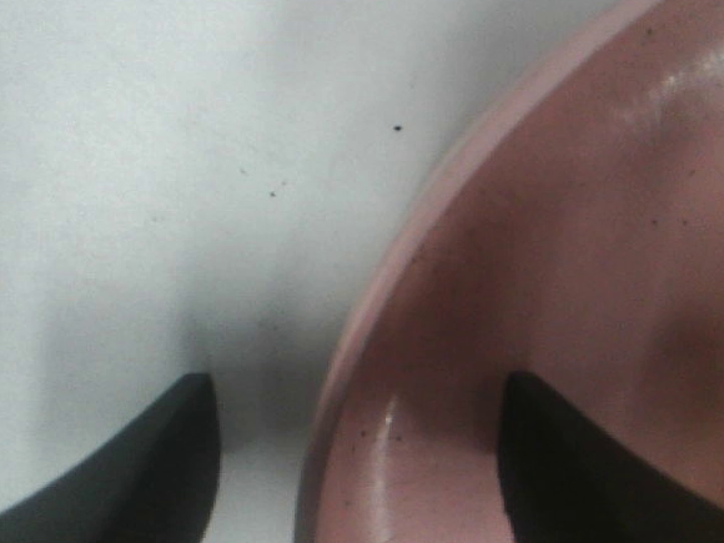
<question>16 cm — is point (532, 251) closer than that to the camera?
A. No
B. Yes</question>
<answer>B. Yes</answer>
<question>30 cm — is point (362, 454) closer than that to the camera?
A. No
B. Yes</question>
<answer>B. Yes</answer>
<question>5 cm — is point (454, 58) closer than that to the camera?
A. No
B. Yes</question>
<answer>A. No</answer>
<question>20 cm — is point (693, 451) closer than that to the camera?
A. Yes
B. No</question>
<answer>A. Yes</answer>
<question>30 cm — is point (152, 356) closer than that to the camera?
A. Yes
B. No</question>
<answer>A. Yes</answer>
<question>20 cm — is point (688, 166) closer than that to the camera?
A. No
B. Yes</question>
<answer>B. Yes</answer>
